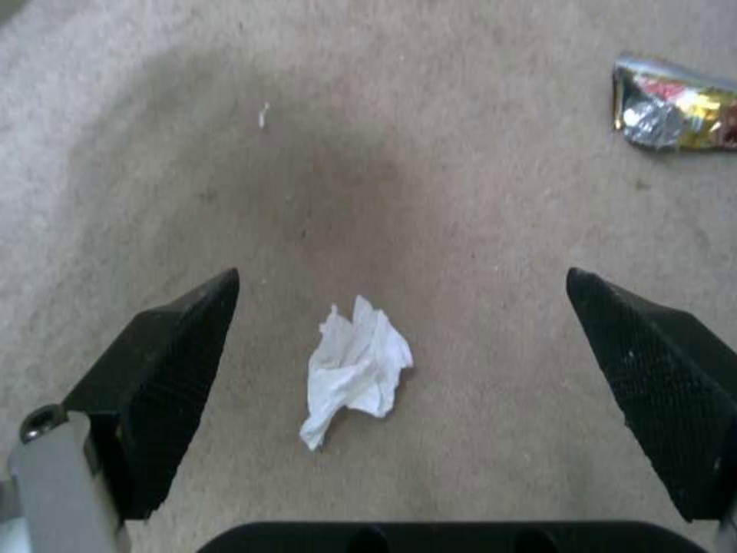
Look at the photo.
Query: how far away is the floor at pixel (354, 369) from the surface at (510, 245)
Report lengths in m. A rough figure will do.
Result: 0.13
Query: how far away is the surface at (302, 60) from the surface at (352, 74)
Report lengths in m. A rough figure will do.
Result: 0.05
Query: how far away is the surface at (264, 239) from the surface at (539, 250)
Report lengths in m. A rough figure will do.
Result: 0.21
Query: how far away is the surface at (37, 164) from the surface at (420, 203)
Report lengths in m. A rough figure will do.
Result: 0.34
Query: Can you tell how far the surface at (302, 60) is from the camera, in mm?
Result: 354
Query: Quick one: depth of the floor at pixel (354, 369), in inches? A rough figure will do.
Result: 10
